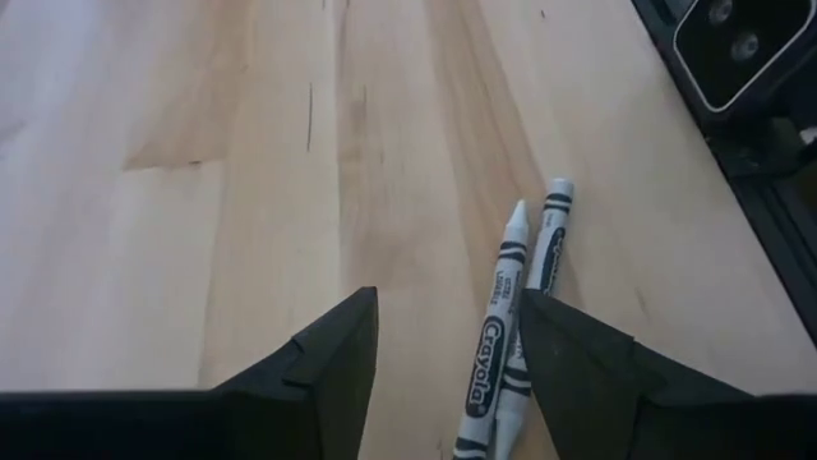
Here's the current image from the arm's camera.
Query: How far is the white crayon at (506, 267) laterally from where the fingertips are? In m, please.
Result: The left/right gap between the gripper fingers and the white crayon at (506, 267) measures 0.019m right.
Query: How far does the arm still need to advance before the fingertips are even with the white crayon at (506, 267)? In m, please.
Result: The white crayon at (506, 267) lies ahead of the gripper tips, along the gripper axis, by 0.022m.
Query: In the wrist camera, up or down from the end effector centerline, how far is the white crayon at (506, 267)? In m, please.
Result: In the tool frame, the up-or-down offset from the tool line to the white crayon at (506, 267) is 0.001m up.
